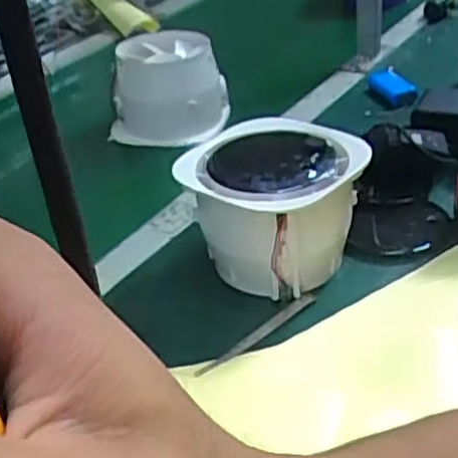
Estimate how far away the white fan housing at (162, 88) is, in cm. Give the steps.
Opposite edges: (112, 89), (227, 89)
True size ≈ 14.1 cm
Size in the image = 227 - 112 = 115 px
Focal length ≈ 710 px
Depth = focal length × true size / size in the image = 710 × 14.1 / 115 = 87.1 cm
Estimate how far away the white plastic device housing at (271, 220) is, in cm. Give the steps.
Opposite edges: (172, 166), (367, 166)
True size ≈ 16.4 cm
Size in the image = 367 - 172 = 195 px
Depth = focal length × true size / size in the image = 710 × 16.4 / 195 = 59.7 cm
